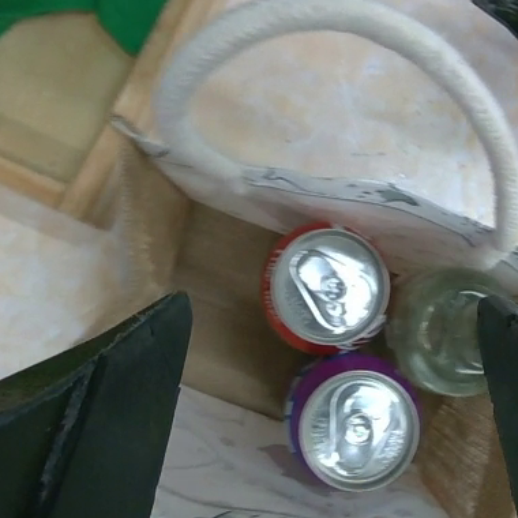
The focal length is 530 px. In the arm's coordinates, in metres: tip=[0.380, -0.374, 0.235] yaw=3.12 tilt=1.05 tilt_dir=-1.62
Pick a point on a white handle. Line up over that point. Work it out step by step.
White handle: at (284, 14)
Where the gripper would land: (325, 319)
Offset right in the picture ≈ -0.013 m
Offset up in the picture ≈ 0.069 m
Picture right, in the arm's axes = (cos(yaw), sin(yaw)) = (cos(3.12), sin(3.12)) = (-1.000, 0.022)
Picture up, in the arm's axes = (-sin(yaw), cos(yaw)) = (-0.022, -1.000)
Move = offset right * picture right + offset up * picture up = -0.013 * (-1.000, 0.022) + 0.069 * (-0.022, -1.000) = (0.011, -0.069) m
Target = tip + move = (0.380, -0.374) + (0.011, -0.069) = (0.391, -0.443) m
Distance to move = sqrt(0.011^2 + (-0.069)^2) = 0.070 m
Lined up to begin with (within 0.02 m)? 0.070 >= 0.02, so no
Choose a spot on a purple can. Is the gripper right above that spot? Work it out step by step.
Purple can: at (353, 424)
Where the gripper would land: (325, 319)
Offset right in the picture ≈ 0.013 m
Offset up in the picture ≈ -0.047 m
Picture right, in the arm's axes = (cos(yaw), sin(yaw)) = (cos(3.12), sin(3.12)) = (-1.000, 0.022)
Picture up, in the arm's axes = (-sin(yaw), cos(yaw)) = (-0.022, -1.000)
Move = offset right * picture right + offset up * picture up = 0.013 * (-1.000, 0.022) + (-0.047) * (-0.022, -1.000) = (-0.012, 0.047) m
Target = tip + move = (0.380, -0.374) + (-0.012, 0.047) = (0.368, -0.327) m
Distance to move = sqrt((-0.012)^2 + 0.047^2) = 0.049 m
Lined up (within 0.02 m)? 0.049 >= 0.02, so no
